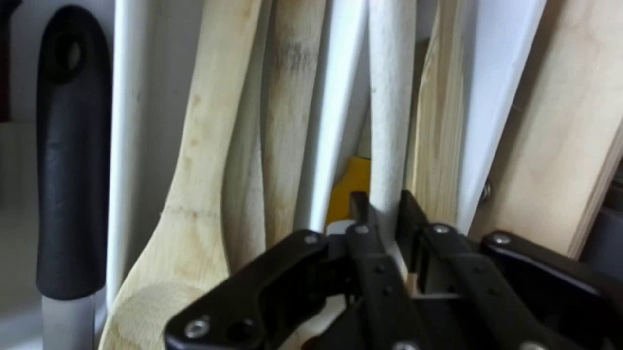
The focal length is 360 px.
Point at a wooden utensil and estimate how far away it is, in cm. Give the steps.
Location: (299, 15)
Edges: (266, 119), (307, 124)
Size in pixels = √((307 − 266)² + (124 − 119)²) = 41 px
Actual size ≈ 2.2 cm
Distance = focal length × actual size ÷ size in pixels = 360 × 2.2 ÷ 41 = 19.3 cm
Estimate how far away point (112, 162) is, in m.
0.154
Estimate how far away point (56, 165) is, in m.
0.150
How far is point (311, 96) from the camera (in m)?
0.187
